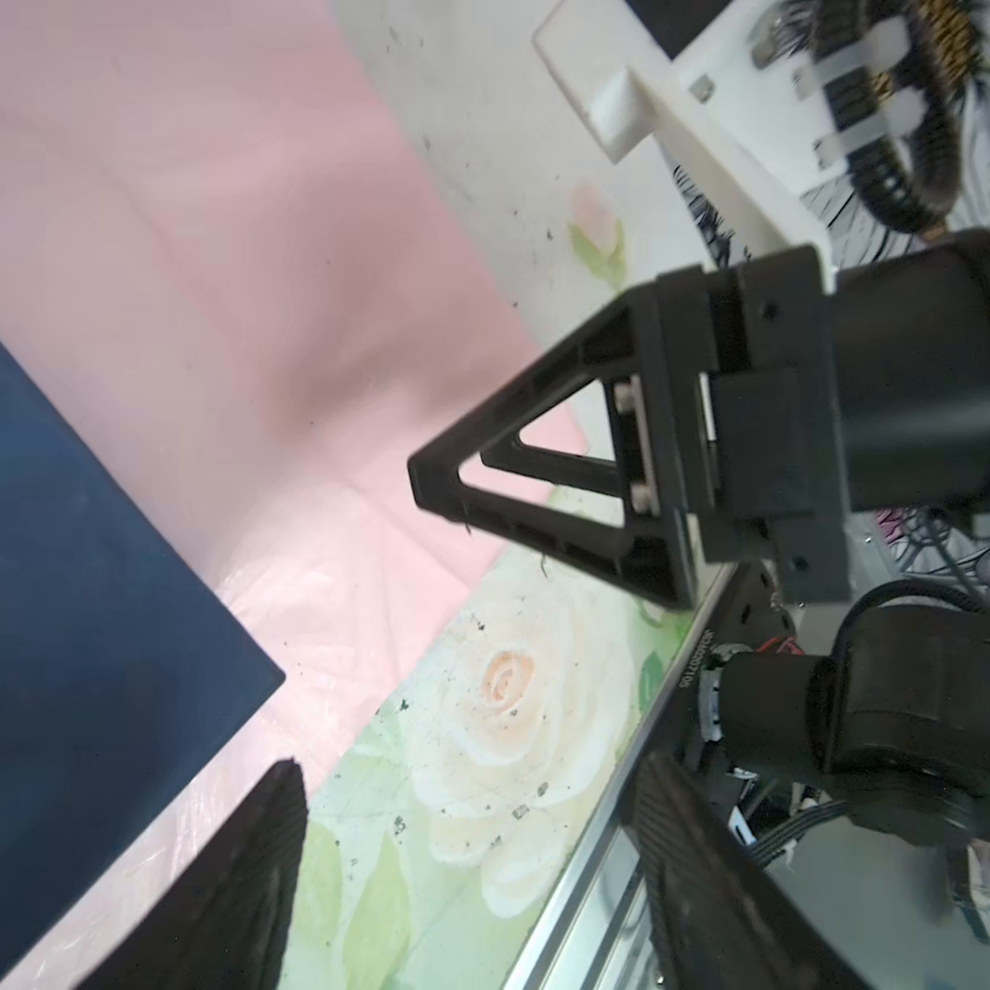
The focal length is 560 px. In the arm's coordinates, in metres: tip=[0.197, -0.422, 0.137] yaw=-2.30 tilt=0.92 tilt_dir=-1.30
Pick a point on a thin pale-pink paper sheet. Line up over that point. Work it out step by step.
Thin pale-pink paper sheet: at (151, 173)
Where the gripper would land: (261, 720)
Error right in the picture: about -0.057 m
Error up in the picture: about 0.178 m
Picture right, in the arm's axes = (cos(yaw), sin(yaw)) = (cos(-2.30), sin(-2.30)) = (-0.666, -0.746)
Picture up, in the arm's axes = (-sin(yaw), cos(yaw)) = (0.746, -0.666)
Move = error right * picture right + error up * picture up = -0.057 * (-0.666, -0.746) + 0.178 * (0.746, -0.666) = (0.171, -0.076) m
Goal = tip + move = (0.197, -0.422) + (0.171, -0.076) = (0.368, -0.498) m
Length of the move = sqrt(0.171^2 + (-0.076)^2) = 0.187 m
Lined up to begin with (within 0.02 m)? 0.187 >= 0.02, so no
